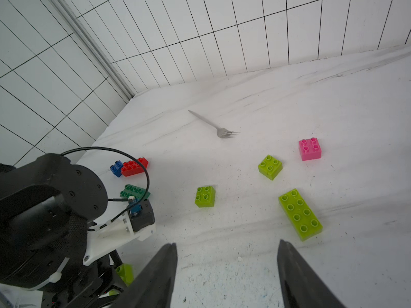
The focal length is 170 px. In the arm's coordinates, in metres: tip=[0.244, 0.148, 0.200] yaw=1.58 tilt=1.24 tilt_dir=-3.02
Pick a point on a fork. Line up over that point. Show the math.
Fork: pixel (212, 125)
Spot straight below the gripper: (270, 297)
Error right in the picture ≈ -0.096 m
Error up in the picture ≈ 0.351 m
Picture right, in the arm's axes = (cos(yaw), sin(yaw)) = (cos(1.58), sin(1.58)) = (-0.009, 1.000)
Picture up, in the arm's axes = (-sin(yaw), cos(yaw)) = (-1.000, -0.009)
Move = error right * picture right + error up * picture up = -0.096 * (-0.009, 1.000) + 0.351 * (-1.000, -0.009) = (-0.350, -0.099) m
Target = tip + move = (0.244, 0.148) + (-0.350, -0.099) = (-0.106, 0.049) m
Distance to move = sqrt((-0.350)^2 + (-0.099)^2) = 0.364 m
Already lined up (within 0.02 m)? 0.364 >= 0.02, so no
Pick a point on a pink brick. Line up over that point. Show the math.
Pink brick: pixel (310, 149)
Spot straight below the gripper: (270, 297)
Error right in the picture ≈ 0.107 m
Error up in the picture ≈ 0.192 m
Picture right, in the arm's axes = (cos(yaw), sin(yaw)) = (cos(1.58), sin(1.58)) = (-0.009, 1.000)
Picture up, in the arm's axes = (-sin(yaw), cos(yaw)) = (-1.000, -0.009)
Move = error right * picture right + error up * picture up = 0.107 * (-0.009, 1.000) + 0.192 * (-1.000, -0.009) = (-0.193, 0.105) m
Target = tip + move = (0.244, 0.148) + (-0.193, 0.105) = (0.051, 0.253) m
Distance to move = sqrt((-0.193)^2 + 0.105^2) = 0.220 m
Already lined up (within 0.02 m)? 0.220 >= 0.02, so no
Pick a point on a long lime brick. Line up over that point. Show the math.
Long lime brick: pixel (301, 214)
Spot straight below the gripper: (270, 297)
Error right in the picture ≈ 0.062 m
Error up in the picture ≈ 0.085 m
Picture right, in the arm's axes = (cos(yaw), sin(yaw)) = (cos(1.58), sin(1.58)) = (-0.009, 1.000)
Picture up, in the arm's axes = (-sin(yaw), cos(yaw)) = (-1.000, -0.009)
Move = error right * picture right + error up * picture up = 0.062 * (-0.009, 1.000) + 0.085 * (-1.000, -0.009) = (-0.086, 0.061) m
Target = tip + move = (0.244, 0.148) + (-0.086, 0.061) = (0.158, 0.209) m
Distance to move = sqrt((-0.086)^2 + 0.061^2) = 0.105 m
Already lined up (within 0.02 m)? 0.105 >= 0.02, so no
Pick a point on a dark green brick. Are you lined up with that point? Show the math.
Dark green brick: pixel (134, 192)
Spot straight below the gripper: (270, 297)
Error right in the picture ≈ -0.271 m
Error up in the picture ≈ 0.182 m
Picture right, in the arm's axes = (cos(yaw), sin(yaw)) = (cos(1.58), sin(1.58)) = (-0.009, 1.000)
Picture up, in the arm's axes = (-sin(yaw), cos(yaw)) = (-1.000, -0.009)
Move = error right * picture right + error up * picture up = -0.271 * (-0.009, 1.000) + 0.182 * (-1.000, -0.009) = (-0.180, -0.273) m
Target = tip + move = (0.244, 0.148) + (-0.180, -0.273) = (0.064, -0.125) m
Distance to move = sqrt((-0.180)^2 + (-0.273)^2) = 0.327 m
Lined up (within 0.02 m)? 0.327 >= 0.02, so no
